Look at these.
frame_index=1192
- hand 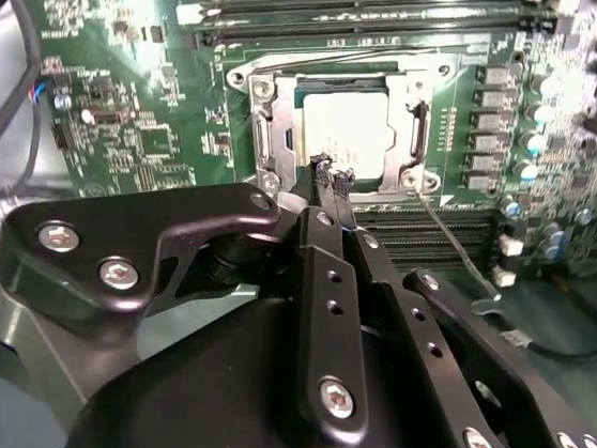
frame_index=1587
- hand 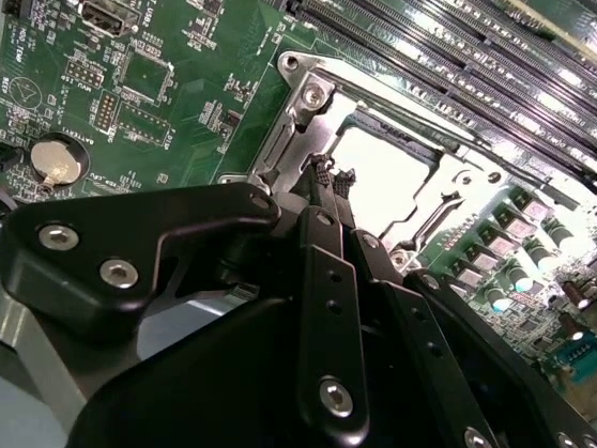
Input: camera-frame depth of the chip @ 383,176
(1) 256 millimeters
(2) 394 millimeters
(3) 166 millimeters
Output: (3)
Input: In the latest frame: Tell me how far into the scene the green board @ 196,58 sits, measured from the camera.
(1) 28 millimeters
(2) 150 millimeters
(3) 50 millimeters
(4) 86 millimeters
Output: (2)
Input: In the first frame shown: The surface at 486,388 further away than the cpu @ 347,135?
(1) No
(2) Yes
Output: (1)
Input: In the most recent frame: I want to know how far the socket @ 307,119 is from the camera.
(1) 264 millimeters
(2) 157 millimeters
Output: (2)
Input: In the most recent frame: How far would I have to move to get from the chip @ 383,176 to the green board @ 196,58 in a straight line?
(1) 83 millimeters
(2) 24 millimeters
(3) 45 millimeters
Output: (1)
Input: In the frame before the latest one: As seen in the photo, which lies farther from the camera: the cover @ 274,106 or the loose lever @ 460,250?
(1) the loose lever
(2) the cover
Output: (1)
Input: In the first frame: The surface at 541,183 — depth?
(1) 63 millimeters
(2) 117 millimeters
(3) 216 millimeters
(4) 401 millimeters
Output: (3)
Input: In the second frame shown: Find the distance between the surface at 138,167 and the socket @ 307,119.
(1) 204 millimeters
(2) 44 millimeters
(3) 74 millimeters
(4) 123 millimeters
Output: (3)
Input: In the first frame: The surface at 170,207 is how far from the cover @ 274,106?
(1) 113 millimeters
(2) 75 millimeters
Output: (1)
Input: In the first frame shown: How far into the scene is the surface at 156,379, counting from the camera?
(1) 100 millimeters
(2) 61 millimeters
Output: (2)
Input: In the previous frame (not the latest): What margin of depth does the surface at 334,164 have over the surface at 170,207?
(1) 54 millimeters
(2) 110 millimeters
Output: (2)
